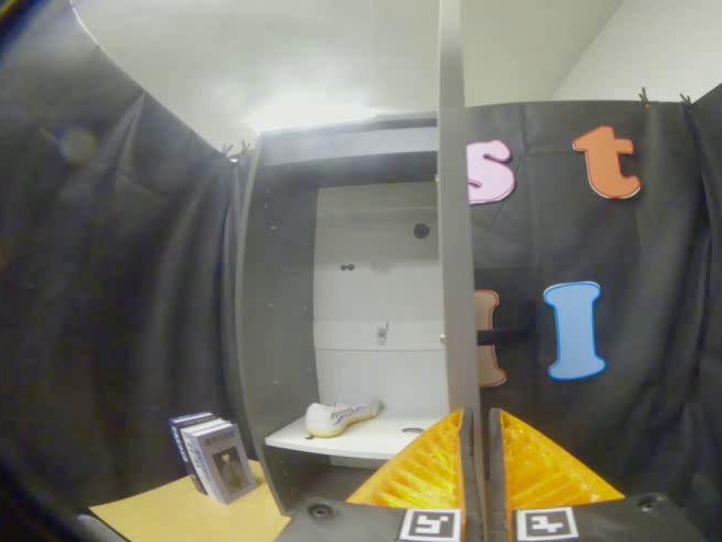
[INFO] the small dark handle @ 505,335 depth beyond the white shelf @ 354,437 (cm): 33.1
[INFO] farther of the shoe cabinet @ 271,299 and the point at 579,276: point at 579,276
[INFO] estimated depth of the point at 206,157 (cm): 115.2
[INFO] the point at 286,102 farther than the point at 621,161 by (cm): 140.2
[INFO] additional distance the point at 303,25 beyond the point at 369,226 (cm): 72.8
